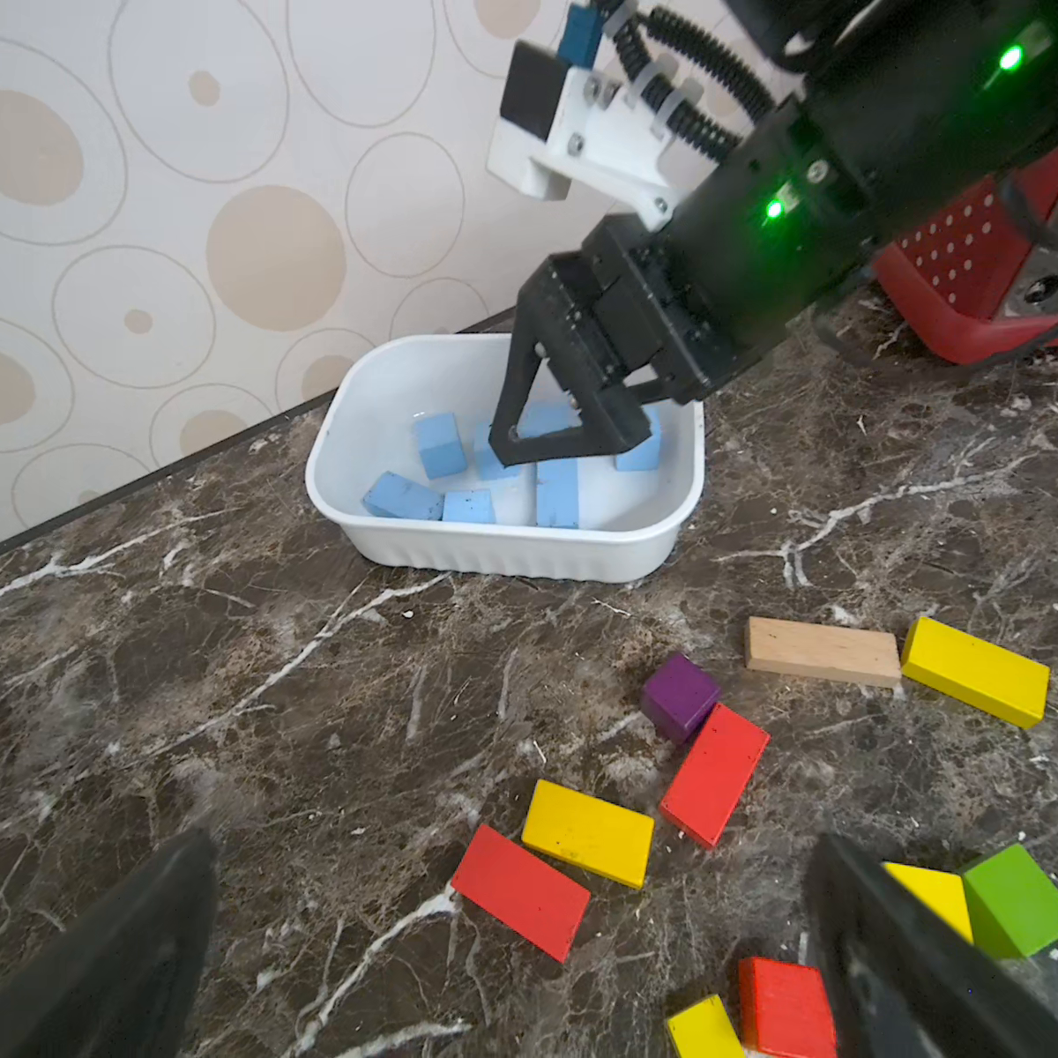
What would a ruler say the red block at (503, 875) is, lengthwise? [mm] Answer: 59
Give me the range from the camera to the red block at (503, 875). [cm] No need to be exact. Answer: 28
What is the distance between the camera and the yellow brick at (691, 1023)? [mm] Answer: 243
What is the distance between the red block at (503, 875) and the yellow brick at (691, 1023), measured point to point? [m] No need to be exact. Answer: 0.09
